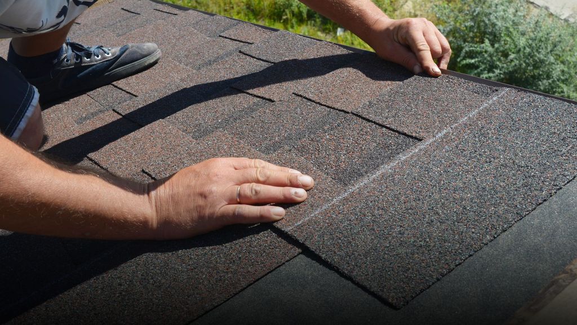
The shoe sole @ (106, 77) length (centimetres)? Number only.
27
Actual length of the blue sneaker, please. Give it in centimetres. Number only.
27
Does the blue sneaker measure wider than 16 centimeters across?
no
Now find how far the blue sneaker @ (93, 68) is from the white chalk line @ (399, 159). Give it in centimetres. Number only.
72
